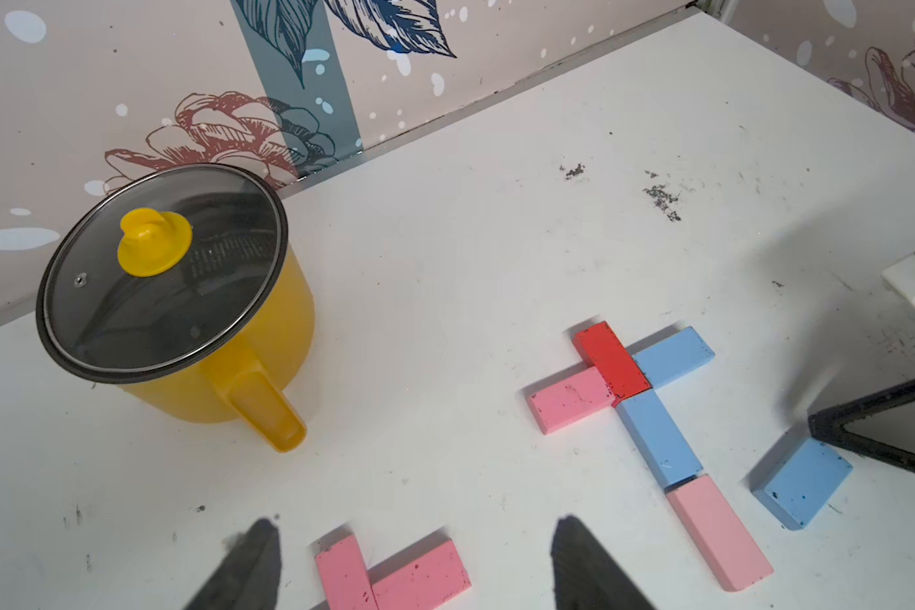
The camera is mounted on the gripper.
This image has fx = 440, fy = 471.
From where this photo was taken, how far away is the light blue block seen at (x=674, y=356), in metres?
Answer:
approx. 0.354 metres
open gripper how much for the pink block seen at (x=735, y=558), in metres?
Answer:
approx. 0.033 metres
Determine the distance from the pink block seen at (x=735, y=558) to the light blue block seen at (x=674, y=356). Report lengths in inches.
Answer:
approx. 5.2 inches
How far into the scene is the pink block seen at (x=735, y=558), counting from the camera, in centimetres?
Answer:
approx. 28.2 centimetres
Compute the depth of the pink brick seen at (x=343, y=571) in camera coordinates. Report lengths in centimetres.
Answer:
approx. 29.6 centimetres
